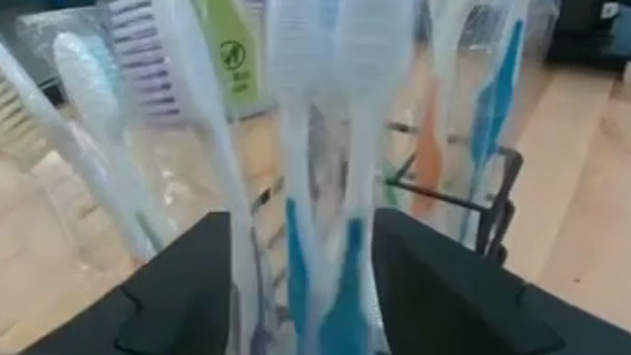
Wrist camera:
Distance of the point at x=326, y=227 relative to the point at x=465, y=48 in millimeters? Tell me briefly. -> It's about 99 millimeters.
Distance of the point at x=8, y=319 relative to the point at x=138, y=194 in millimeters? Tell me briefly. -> It's about 194 millimeters.
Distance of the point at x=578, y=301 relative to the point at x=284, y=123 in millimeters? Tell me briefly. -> It's about 238 millimeters.
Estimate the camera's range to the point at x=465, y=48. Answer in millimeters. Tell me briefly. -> Close to 190 millimeters.
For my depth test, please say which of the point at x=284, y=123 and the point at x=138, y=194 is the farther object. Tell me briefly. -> That would be the point at x=138, y=194.
